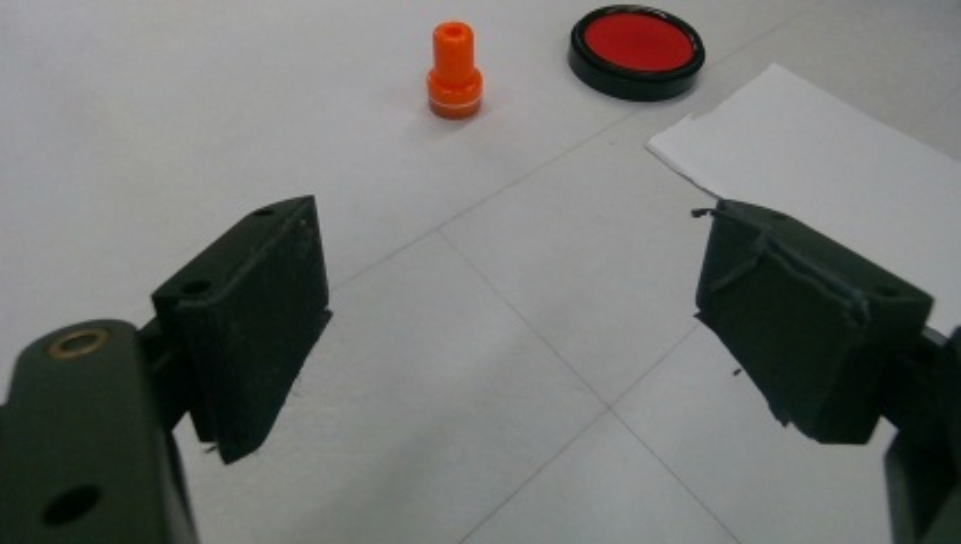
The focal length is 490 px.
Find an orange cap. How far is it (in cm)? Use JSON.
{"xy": [454, 82], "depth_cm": 22.1}
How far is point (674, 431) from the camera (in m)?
0.151
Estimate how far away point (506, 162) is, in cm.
21.6
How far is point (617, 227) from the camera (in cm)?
19.6
